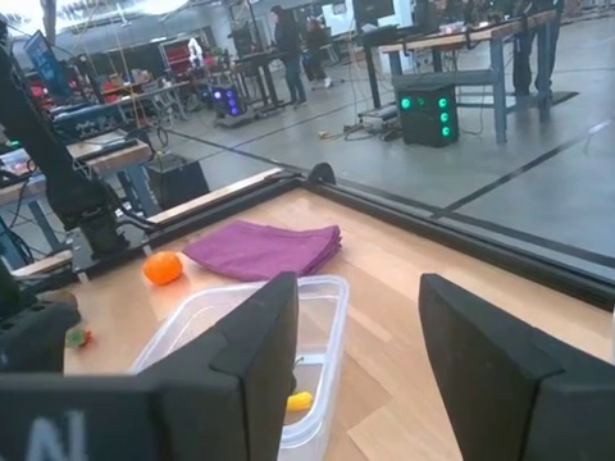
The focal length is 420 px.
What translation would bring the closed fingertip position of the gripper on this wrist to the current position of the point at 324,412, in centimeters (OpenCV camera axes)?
(-0.3, 10.1, 16.2)

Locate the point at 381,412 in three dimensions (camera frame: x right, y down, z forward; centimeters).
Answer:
(5.9, 14.6, 33.0)

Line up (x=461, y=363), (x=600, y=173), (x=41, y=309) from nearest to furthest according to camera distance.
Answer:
(x=461, y=363), (x=41, y=309), (x=600, y=173)

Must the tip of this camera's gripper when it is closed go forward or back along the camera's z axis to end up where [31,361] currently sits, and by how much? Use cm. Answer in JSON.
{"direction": "forward", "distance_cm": 18.4}

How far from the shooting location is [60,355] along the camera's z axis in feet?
1.014

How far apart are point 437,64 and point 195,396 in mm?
3888

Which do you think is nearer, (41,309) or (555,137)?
(41,309)

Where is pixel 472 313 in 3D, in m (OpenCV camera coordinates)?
(0.032, 0.016, 0.080)

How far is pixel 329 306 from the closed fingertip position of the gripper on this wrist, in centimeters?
28.7

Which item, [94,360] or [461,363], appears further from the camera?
[94,360]

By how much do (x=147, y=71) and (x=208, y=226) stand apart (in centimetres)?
426.3

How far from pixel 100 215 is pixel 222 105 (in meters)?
4.379

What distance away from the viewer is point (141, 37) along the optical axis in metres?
4.231

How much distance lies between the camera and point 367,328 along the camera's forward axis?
0.427 meters

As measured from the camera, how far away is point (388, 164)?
136.66 inches

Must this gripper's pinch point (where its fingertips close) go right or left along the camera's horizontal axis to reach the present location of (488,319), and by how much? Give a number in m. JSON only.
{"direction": "right", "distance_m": 0.020}

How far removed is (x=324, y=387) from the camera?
288 mm

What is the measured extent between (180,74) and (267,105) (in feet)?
3.345

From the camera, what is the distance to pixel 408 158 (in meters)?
3.474

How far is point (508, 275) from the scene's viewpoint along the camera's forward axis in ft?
1.465

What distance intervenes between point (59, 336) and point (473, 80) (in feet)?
11.633

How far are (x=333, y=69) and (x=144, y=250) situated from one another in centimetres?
464.0

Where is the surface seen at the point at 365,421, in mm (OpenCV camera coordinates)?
(46, 151, 326)

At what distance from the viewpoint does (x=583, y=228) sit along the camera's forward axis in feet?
6.306

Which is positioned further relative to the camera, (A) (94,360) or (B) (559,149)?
(B) (559,149)

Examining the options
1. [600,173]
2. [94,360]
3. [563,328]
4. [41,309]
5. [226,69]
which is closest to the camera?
[41,309]

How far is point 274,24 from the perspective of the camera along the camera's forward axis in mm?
4600
